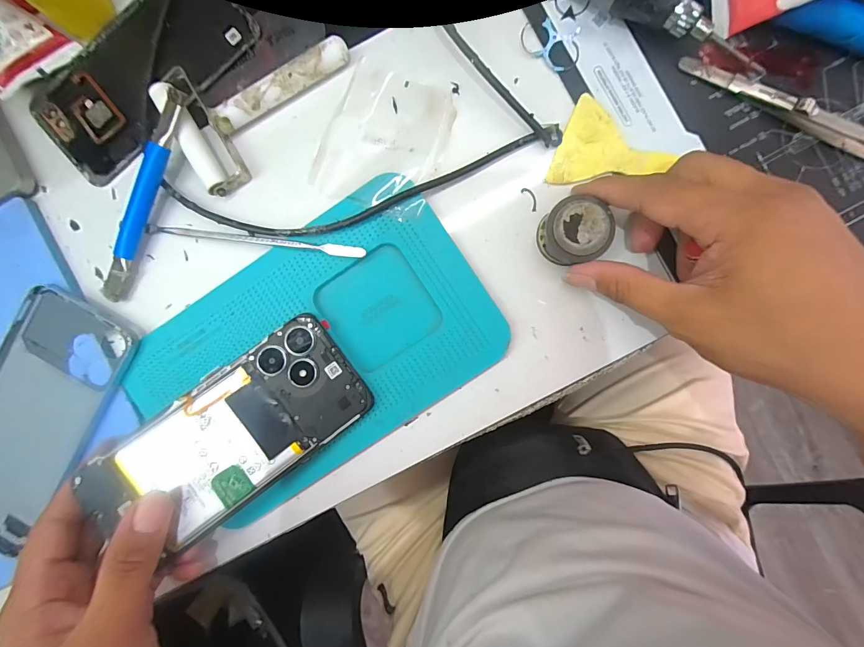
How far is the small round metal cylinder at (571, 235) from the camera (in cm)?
22.1
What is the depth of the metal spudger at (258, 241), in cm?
23.1
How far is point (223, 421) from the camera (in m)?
0.214
